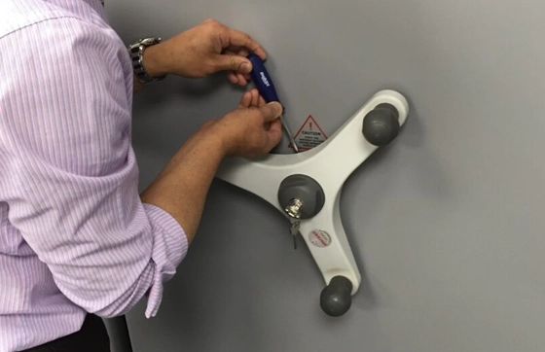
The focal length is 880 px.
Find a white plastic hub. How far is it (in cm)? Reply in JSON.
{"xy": [330, 180], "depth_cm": 121.7}
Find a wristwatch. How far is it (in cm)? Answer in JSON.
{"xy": [139, 58], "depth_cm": 127.4}
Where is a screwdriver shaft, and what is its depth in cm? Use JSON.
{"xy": [289, 133], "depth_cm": 125.3}
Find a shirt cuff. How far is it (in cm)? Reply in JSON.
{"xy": [163, 252], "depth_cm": 112.6}
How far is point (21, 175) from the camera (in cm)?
98.1
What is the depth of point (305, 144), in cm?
126.2
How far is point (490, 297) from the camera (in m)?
1.23
